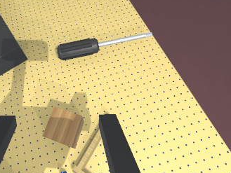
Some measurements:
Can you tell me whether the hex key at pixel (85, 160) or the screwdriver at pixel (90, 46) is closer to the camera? The hex key.
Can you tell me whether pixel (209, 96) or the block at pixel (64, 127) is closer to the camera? The block at pixel (64, 127).
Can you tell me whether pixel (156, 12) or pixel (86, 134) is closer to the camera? Pixel (86, 134).
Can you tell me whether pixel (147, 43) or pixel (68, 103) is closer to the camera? Pixel (68, 103).
